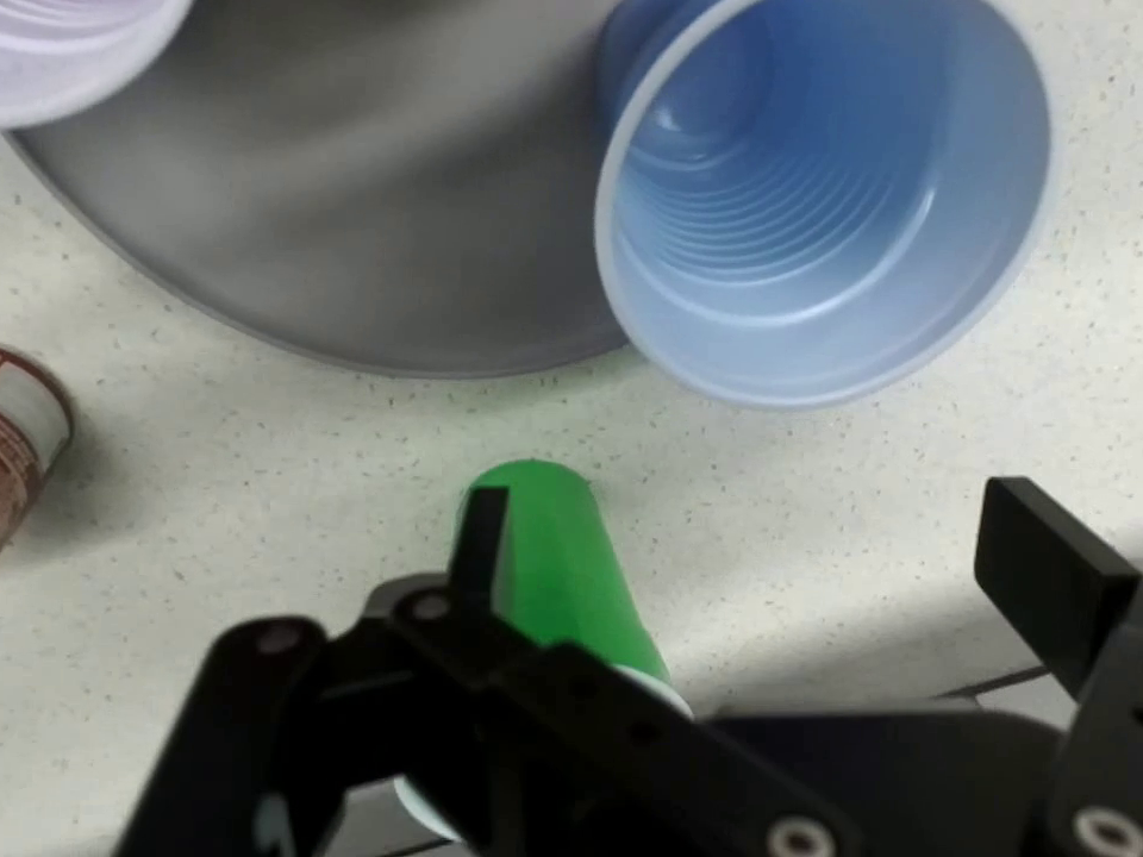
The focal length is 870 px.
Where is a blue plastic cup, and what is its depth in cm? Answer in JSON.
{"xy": [826, 170], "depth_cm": 23.3}
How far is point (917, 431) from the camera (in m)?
0.358
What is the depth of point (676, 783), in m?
0.076
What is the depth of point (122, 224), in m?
0.267
